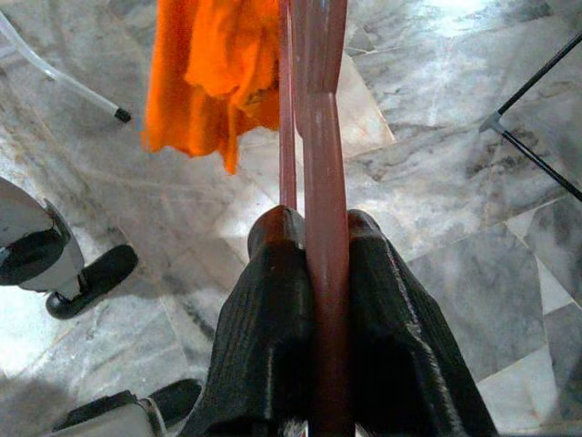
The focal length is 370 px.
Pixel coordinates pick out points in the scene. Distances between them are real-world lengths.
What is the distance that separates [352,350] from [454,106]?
1169 mm

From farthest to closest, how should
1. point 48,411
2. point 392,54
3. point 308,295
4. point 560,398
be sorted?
point 392,54, point 560,398, point 48,411, point 308,295

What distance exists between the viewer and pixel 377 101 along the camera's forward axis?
40.90 inches

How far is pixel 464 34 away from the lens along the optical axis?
118.9 centimetres

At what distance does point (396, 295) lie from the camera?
0.060 metres

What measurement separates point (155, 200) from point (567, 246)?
106.0 cm

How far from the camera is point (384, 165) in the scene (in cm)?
97.0

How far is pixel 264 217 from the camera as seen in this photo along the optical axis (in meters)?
0.084

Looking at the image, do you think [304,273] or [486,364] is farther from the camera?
[486,364]

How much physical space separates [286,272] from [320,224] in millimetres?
12

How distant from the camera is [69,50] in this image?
95.4 centimetres

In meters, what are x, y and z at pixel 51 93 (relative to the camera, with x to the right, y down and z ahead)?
(-0.587, -0.298, 0.906)

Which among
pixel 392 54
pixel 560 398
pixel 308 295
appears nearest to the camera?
pixel 308 295

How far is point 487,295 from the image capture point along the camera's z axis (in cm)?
89.4

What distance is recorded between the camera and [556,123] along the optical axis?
1.111 m

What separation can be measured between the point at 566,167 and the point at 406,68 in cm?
54.2

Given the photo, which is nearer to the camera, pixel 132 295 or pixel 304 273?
pixel 304 273

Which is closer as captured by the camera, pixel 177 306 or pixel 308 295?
pixel 308 295

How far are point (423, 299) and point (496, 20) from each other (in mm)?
1508

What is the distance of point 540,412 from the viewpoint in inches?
32.49

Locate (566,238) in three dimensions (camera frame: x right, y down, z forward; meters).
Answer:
(0.736, 0.065, 0.977)

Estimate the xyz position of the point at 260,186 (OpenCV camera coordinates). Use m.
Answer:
(-0.071, -0.069, 0.895)

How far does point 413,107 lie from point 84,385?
1.037 metres
